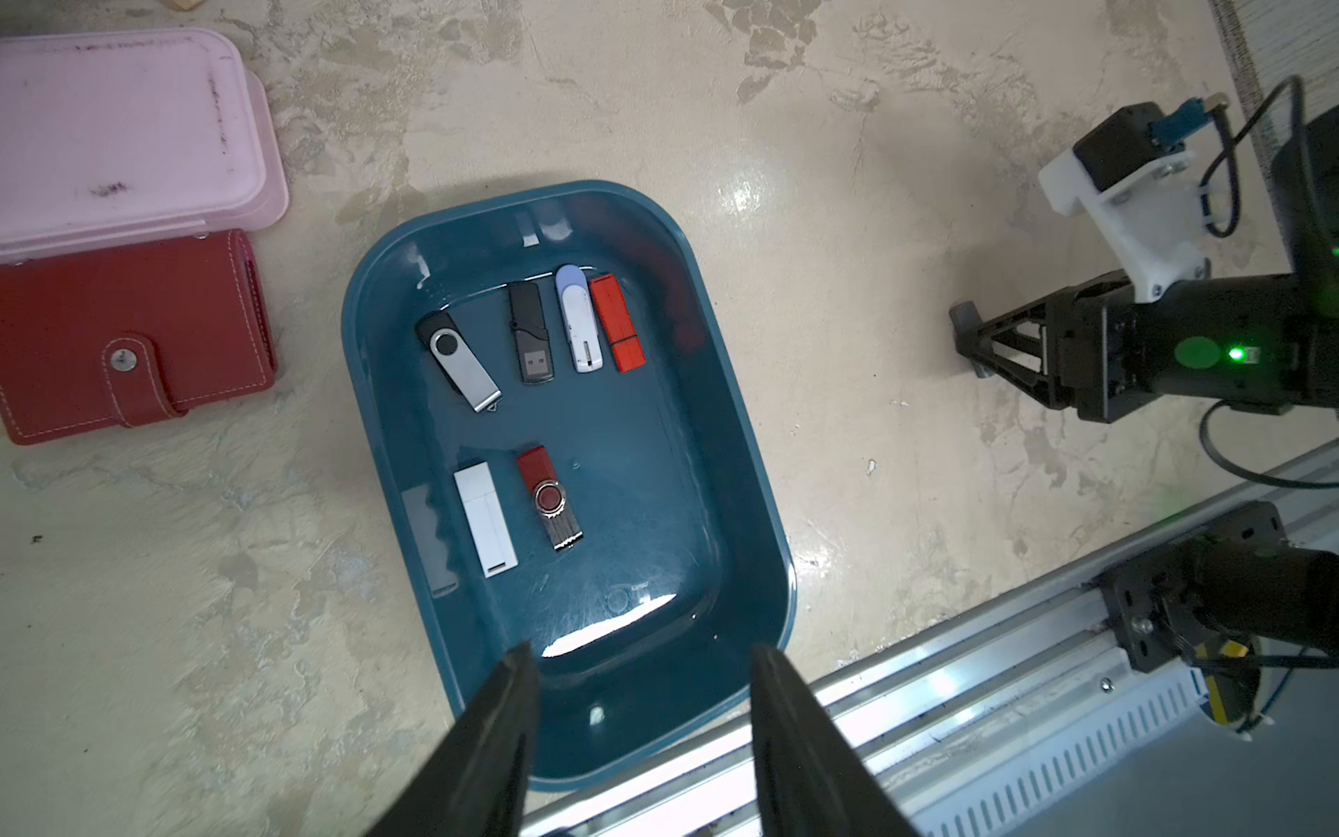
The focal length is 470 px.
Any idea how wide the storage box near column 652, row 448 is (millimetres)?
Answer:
About 164 millimetres, judging by the image.
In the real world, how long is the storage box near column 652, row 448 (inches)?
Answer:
It comes to about 9.6 inches.
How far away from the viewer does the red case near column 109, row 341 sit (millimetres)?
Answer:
About 214 millimetres from the camera.
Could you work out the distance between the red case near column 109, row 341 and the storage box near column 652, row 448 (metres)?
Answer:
Roughly 0.264 metres.
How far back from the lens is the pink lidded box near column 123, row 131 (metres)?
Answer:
Approximately 0.215 metres.
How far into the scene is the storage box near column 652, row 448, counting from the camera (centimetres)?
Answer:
Close to 28.3 centimetres.
